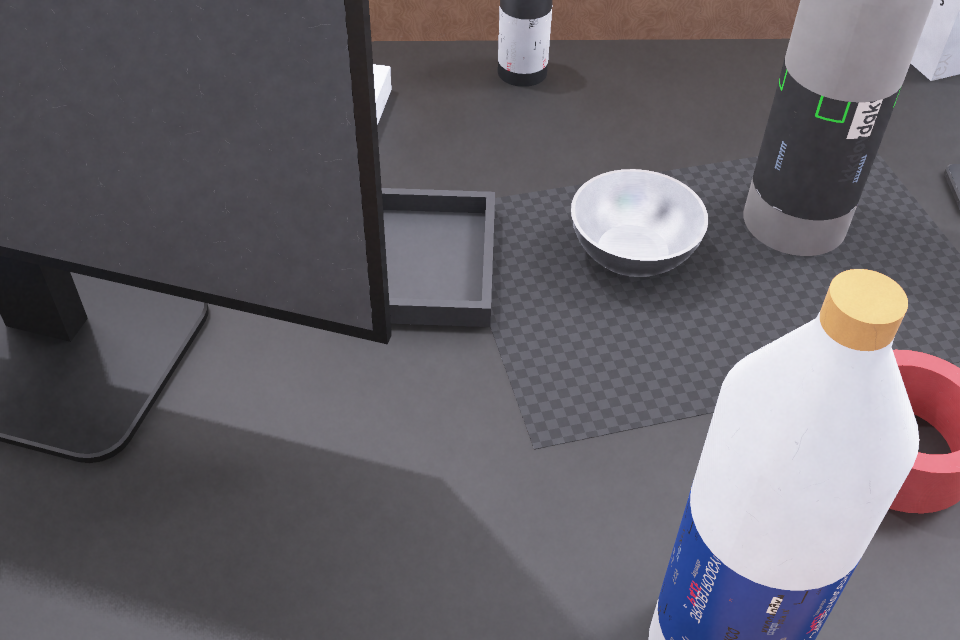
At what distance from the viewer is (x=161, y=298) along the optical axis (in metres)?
0.816

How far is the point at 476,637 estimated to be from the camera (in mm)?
642

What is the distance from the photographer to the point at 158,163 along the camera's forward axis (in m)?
0.603

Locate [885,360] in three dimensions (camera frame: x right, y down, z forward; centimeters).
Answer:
(16.4, 1.6, 42.2)

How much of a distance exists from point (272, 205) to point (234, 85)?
0.265 ft

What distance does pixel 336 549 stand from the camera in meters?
0.681

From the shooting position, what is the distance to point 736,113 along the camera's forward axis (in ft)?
3.304

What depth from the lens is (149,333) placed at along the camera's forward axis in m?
0.791

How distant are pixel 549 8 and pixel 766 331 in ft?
1.241

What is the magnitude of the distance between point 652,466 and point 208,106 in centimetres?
38.2

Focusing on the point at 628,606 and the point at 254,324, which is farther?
the point at 254,324

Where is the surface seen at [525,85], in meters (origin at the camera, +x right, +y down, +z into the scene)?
(0.045, -0.231, 1.030)

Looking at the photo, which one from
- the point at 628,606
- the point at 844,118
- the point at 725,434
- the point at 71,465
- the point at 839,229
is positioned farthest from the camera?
the point at 839,229

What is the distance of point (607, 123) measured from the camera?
0.993m

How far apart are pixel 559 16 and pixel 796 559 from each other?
90.6cm

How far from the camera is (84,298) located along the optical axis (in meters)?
0.814

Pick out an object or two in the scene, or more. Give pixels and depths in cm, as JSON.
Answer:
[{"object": "bottle", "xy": [794, 474], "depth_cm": 43.9}, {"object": "tray", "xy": [439, 256], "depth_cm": 86.2}]

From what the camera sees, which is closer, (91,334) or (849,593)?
(849,593)
